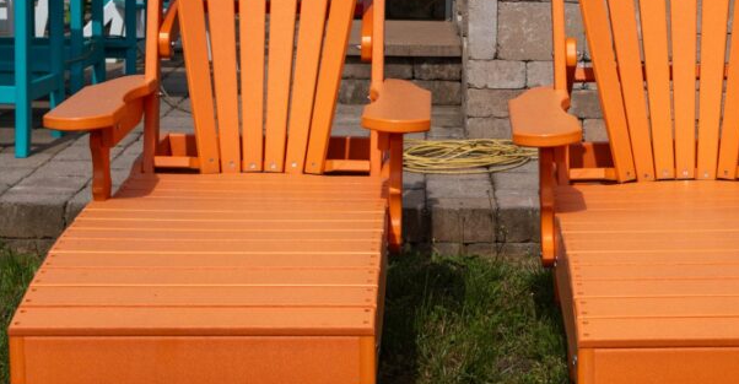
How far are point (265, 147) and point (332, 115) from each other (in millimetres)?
189

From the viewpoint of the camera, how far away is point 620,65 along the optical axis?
11.2 ft

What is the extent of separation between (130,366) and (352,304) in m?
0.40

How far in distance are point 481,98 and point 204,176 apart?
1.96 metres

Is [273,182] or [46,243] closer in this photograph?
[273,182]

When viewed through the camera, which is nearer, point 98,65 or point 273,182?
point 273,182

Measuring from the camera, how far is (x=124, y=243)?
108 inches

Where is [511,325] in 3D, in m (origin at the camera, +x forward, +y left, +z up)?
(3.37, -0.36, -0.34)

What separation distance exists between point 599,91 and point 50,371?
1614 mm

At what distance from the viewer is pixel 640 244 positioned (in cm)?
271

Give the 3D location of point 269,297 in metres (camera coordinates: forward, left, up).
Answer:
(2.44, 0.18, -0.19)

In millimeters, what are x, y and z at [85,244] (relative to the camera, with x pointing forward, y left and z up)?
(2732, 566, -105)

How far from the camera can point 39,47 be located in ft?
17.7

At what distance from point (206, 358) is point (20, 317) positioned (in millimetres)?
335

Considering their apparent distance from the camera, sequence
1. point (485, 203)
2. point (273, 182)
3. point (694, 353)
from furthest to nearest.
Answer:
1. point (485, 203)
2. point (273, 182)
3. point (694, 353)

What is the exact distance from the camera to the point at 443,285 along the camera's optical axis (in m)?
3.64

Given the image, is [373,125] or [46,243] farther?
[46,243]

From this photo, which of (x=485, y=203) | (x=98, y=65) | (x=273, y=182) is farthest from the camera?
(x=98, y=65)

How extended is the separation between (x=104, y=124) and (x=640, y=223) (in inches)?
45.5

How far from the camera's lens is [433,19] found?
289 inches

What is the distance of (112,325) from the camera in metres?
2.35

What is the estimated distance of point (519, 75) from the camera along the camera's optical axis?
16.6 ft

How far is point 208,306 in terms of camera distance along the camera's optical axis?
2412 millimetres
